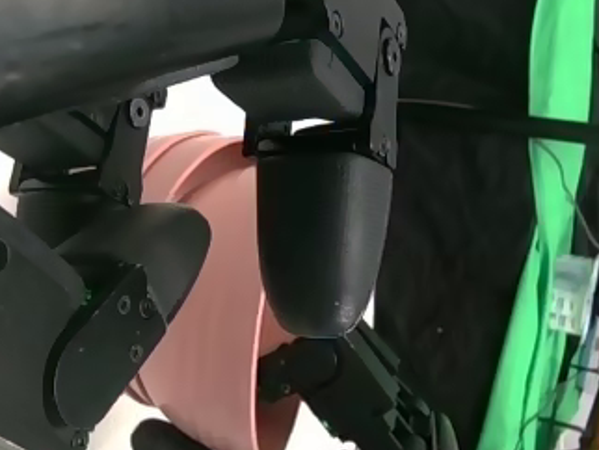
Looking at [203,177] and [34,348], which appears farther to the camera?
[203,177]

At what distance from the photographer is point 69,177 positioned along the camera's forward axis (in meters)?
0.135

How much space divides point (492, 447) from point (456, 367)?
12.3 centimetres

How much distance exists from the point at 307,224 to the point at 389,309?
0.884 meters

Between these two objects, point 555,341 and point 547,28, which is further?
point 555,341

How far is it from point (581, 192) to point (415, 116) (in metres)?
0.382

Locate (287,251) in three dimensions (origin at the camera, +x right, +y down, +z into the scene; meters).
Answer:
(-0.002, 0.005, 0.141)

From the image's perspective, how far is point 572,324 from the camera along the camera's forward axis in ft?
3.431

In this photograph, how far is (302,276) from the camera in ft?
0.461

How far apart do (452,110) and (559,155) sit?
0.546ft

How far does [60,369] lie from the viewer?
0.091 metres

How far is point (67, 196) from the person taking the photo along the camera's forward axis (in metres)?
0.134

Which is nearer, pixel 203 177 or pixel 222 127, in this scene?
pixel 203 177

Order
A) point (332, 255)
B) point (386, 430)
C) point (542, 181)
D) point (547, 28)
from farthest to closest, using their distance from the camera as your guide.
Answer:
point (542, 181) → point (547, 28) → point (386, 430) → point (332, 255)

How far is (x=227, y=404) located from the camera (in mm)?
239

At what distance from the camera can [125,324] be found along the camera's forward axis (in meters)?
0.105

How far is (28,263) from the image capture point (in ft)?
0.287

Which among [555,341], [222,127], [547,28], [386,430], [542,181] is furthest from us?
[555,341]

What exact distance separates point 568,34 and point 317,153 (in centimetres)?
79.9

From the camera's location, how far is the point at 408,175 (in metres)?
0.958

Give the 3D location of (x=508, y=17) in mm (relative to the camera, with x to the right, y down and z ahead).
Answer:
(241, -239, 849)

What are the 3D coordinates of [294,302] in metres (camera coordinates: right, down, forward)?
(-0.001, 0.015, 0.145)

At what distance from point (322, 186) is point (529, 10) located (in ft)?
2.571
